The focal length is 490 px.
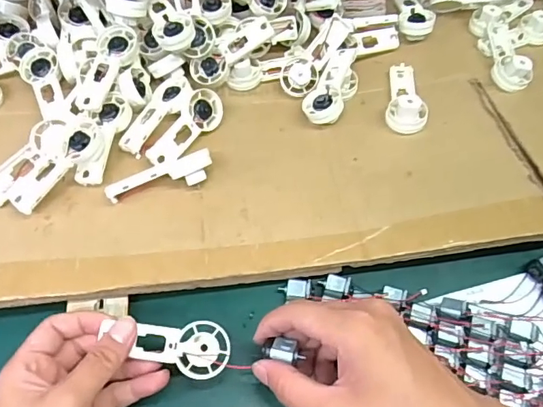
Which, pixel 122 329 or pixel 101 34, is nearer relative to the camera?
pixel 122 329

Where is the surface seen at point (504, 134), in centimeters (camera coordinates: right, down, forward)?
(22.7, -6.7, 47.9)

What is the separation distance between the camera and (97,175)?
1.423 feet

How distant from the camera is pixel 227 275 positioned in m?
0.40

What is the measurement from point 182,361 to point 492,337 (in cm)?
24.1

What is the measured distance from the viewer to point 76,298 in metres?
0.38

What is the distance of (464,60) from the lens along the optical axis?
1.801 feet

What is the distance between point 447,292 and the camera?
0.41 metres

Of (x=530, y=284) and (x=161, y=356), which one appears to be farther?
(x=530, y=284)

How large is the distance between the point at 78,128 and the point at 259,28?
20.6 cm

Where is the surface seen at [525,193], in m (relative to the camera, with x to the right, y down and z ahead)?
(0.224, -0.009, 0.434)

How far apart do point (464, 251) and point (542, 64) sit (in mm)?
266

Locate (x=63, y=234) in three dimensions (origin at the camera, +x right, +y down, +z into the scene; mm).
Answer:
(-175, 26, 413)

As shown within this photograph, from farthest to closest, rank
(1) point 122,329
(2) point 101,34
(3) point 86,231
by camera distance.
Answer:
(2) point 101,34 → (3) point 86,231 → (1) point 122,329

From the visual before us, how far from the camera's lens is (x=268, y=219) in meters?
0.43

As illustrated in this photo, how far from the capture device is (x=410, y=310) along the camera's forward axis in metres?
0.40

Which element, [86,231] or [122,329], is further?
[86,231]

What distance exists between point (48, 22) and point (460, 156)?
43.8 cm

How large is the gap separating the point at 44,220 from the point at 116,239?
0.06 meters

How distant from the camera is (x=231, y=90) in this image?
52.3cm

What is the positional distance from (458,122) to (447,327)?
0.21 metres

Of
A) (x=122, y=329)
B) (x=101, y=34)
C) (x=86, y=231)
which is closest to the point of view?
(x=122, y=329)

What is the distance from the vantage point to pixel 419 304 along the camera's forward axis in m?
0.40
